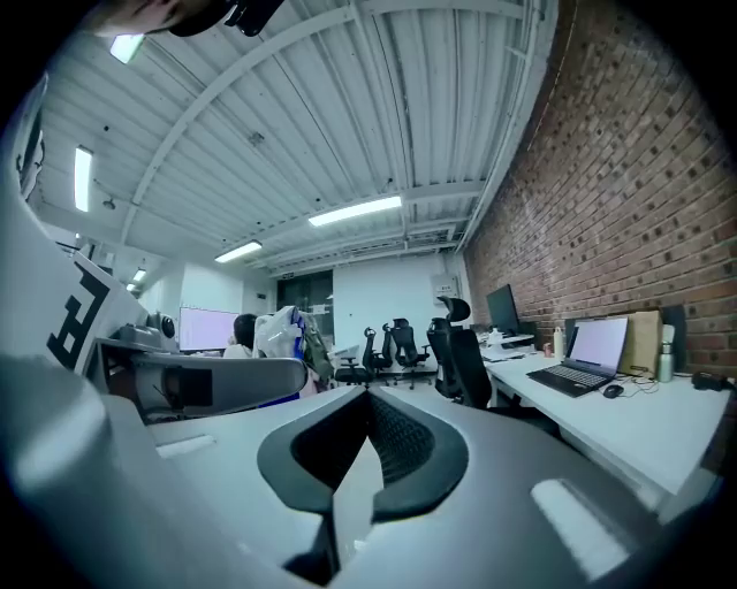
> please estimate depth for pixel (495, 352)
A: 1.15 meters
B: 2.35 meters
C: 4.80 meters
A
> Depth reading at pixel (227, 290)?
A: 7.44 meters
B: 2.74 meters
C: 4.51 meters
B
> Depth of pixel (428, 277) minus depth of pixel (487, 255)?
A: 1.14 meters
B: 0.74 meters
A
